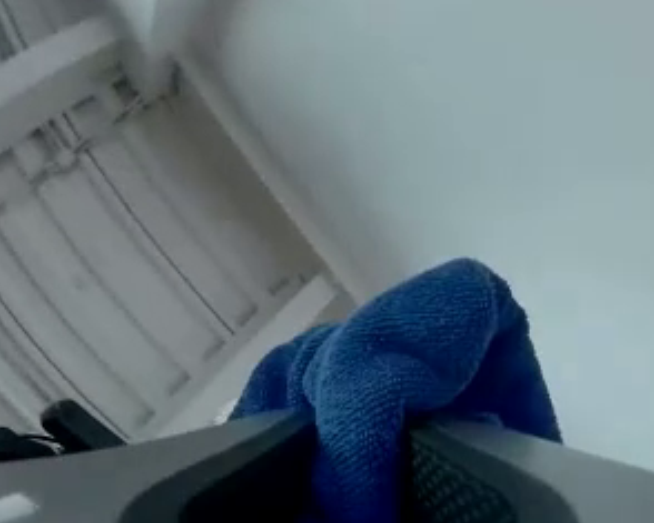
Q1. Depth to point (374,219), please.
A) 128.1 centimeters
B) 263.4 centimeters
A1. A)

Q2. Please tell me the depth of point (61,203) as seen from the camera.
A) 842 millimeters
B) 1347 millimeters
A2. B)

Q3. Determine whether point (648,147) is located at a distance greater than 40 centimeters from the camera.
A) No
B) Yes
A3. B)

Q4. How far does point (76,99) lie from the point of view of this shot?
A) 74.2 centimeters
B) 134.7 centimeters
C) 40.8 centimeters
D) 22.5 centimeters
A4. B)

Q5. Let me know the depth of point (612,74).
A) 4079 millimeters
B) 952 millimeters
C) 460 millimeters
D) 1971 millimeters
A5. C)

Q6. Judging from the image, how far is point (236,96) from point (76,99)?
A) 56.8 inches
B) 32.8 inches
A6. B)

